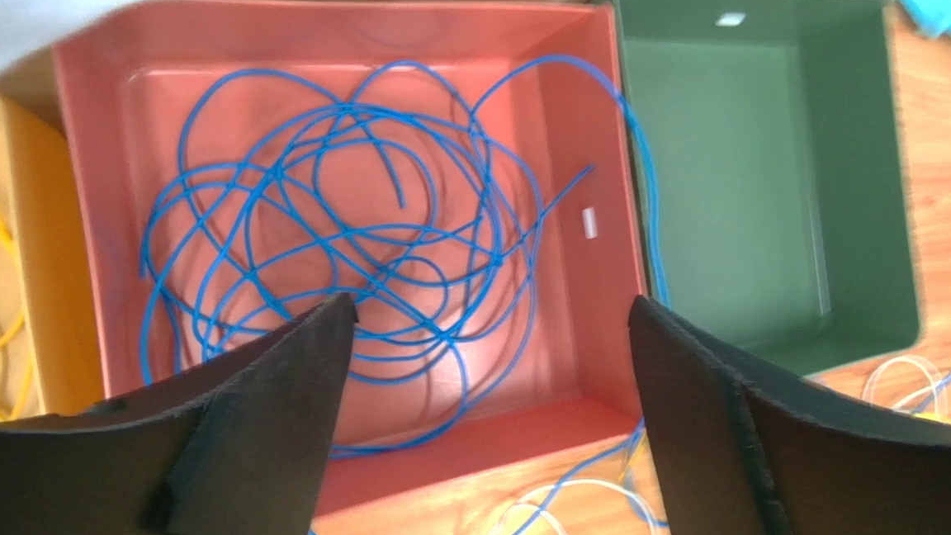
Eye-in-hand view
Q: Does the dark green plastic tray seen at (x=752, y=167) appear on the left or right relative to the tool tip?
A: Right.
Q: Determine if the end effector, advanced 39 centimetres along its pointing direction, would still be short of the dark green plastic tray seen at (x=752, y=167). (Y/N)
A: N.
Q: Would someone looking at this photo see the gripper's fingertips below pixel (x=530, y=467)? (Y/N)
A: N.
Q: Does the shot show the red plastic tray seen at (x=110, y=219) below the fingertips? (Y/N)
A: N.
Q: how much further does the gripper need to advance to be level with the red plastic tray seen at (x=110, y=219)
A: Around 4.7 centimetres.
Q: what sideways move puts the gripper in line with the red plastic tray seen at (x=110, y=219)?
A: 13.8 centimetres to the left.
